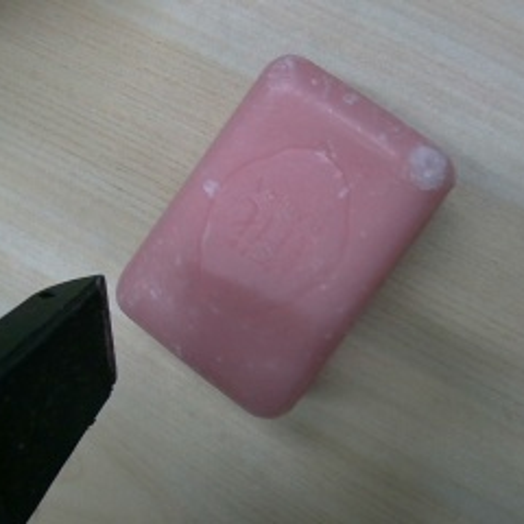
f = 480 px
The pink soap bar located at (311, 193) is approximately 50 mm in width.
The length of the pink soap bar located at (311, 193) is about 74 mm.
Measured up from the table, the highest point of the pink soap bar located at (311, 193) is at 30 mm.
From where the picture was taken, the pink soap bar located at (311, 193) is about 107 mm away.
